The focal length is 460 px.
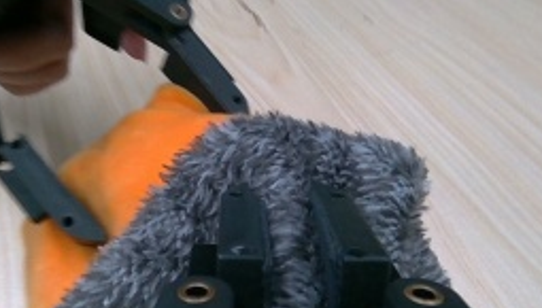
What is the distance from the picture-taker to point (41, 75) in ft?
0.612

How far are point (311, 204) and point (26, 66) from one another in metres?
0.137

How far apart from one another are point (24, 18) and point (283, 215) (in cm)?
13.5

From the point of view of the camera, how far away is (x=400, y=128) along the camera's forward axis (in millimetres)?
293

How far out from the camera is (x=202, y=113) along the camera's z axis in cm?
15.3

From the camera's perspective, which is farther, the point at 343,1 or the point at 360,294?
the point at 343,1

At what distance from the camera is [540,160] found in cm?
28.0

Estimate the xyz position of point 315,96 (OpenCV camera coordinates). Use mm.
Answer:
(29, -37, 311)

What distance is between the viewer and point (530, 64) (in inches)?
13.60

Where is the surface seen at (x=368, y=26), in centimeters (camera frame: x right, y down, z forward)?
(7.5, -9.9, 37.4)

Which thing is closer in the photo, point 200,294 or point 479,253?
point 200,294

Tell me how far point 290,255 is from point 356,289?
0.064 feet

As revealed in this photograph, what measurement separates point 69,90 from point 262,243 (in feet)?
0.888

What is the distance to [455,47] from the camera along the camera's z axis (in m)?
0.358

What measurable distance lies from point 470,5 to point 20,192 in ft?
1.261

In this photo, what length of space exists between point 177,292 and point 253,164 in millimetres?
51

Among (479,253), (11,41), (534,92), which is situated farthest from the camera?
(534,92)

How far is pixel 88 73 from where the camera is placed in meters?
0.318

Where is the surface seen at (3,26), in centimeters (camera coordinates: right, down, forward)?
(-9.9, -4.7, 16.6)

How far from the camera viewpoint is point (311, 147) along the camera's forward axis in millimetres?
121

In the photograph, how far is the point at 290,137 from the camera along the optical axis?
122mm

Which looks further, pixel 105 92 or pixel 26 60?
pixel 105 92

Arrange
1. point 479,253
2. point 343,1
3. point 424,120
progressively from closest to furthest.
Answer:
point 479,253
point 424,120
point 343,1
